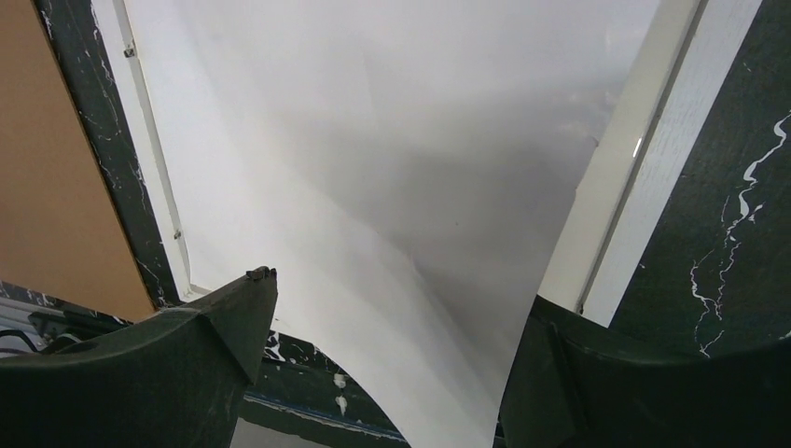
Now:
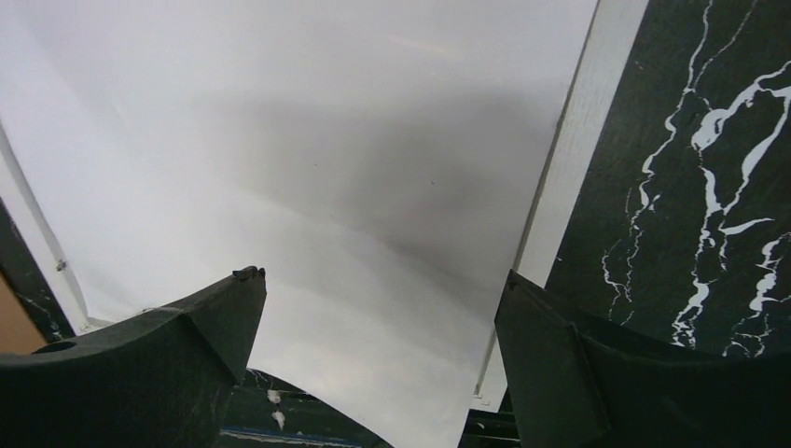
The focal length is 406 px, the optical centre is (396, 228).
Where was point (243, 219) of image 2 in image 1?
[336, 203]
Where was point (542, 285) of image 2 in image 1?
[623, 289]
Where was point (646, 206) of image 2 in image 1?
[746, 216]
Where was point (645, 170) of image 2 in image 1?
[747, 177]
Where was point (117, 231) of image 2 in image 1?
[225, 207]
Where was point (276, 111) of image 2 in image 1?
[378, 104]
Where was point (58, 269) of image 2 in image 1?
[174, 237]
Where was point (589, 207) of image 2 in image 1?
[680, 214]
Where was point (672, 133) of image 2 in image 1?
[781, 138]
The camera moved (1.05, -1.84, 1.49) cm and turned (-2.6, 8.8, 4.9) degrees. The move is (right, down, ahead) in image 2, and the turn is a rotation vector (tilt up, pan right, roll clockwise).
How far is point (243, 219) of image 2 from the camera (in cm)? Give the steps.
In image 1: (336, 203)
Lens distortion: small
Corrected for the turn = (336, 203) rotated by (2.6, -8.8, -4.9) degrees = (267, 191)
Parallax in y = 191 - 219 = -28 px
Pixels from centre = 191 - 228 = -37 px
Depth = (focal length * move down - pixels from centre * move ahead) / parallax = (406 * (-1.84) - (-37) * 1.49) / (-28) = (-747.04 - (-55.13)) / (-28) = -691.91 / (-28) = 24.7 cm
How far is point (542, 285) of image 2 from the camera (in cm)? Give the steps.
In image 1: (623, 289)
Lens distortion: small
Corrected for the turn = (623, 289) rotated by (2.6, -8.8, -4.9) degrees = (550, 251)
Parallax in y = 251 - 285 = -34 px
Pixels from centre = 251 - 228 = 23 px
Depth = (focal length * move down - pixels from centre * move ahead) / parallax = (406 * (-1.84) - 23 * 1.49) / (-34) = (-747.04 - 34.27) / (-34) = -781.31 / (-34) = 23.0 cm
